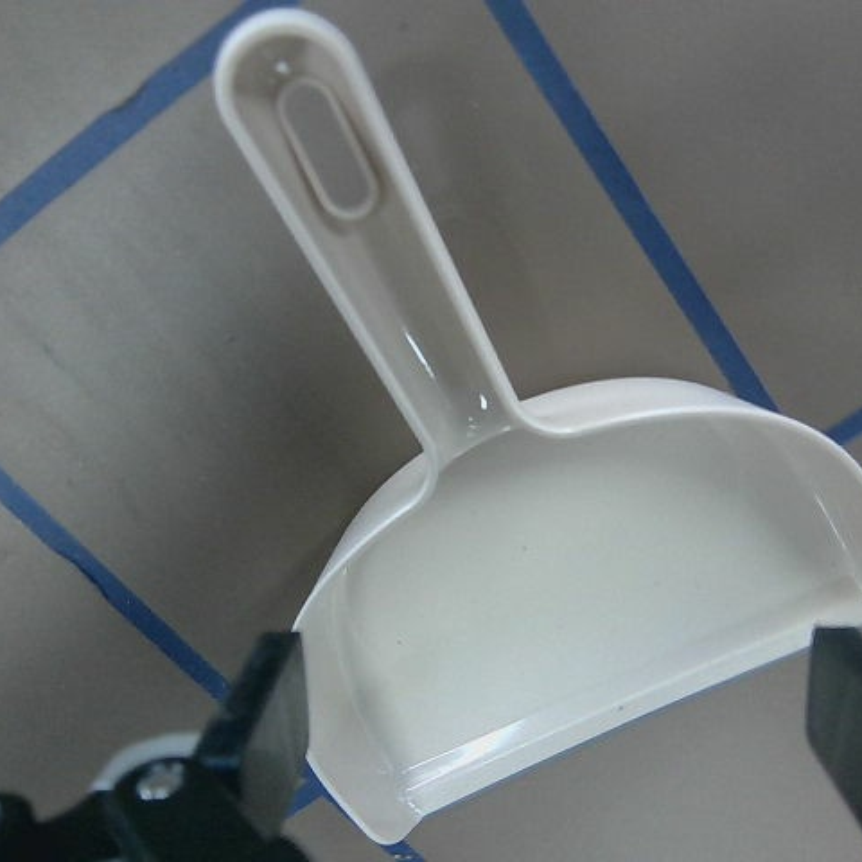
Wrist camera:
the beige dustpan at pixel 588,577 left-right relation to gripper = right
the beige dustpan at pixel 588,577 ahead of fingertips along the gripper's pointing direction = 16.3cm
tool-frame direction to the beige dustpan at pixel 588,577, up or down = down
